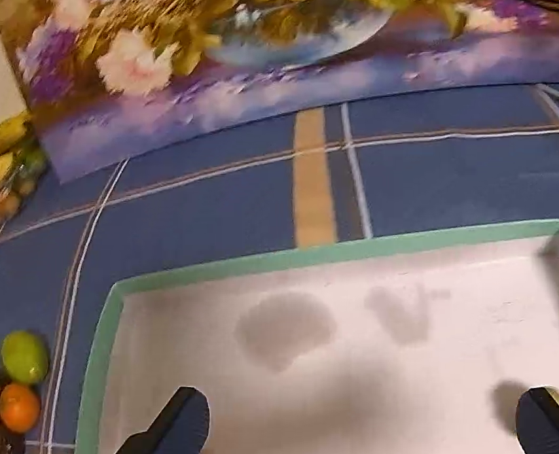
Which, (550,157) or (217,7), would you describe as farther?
(217,7)

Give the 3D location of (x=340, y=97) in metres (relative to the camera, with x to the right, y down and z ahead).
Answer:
(0.054, -0.124, 0.368)

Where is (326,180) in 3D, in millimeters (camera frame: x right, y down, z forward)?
(34, -34, 293)

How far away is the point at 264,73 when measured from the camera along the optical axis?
0.361 meters

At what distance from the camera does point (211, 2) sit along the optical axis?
0.323 meters

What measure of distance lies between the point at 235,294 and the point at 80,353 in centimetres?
13.1

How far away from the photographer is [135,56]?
0.354m

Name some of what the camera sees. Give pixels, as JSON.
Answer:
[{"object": "small yellow-green fruit", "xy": [554, 393]}]

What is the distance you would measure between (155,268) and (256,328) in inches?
3.95

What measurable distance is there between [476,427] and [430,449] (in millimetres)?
26

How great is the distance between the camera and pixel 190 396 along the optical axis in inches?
3.95

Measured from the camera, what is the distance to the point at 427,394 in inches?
7.02

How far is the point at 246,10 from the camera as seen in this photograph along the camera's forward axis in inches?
12.83

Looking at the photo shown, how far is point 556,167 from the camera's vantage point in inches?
10.04

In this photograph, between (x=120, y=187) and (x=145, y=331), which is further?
(x=120, y=187)

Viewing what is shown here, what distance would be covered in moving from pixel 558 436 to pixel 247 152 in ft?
1.060

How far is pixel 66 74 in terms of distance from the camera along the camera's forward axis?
0.361 m

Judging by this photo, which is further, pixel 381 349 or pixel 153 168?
pixel 153 168
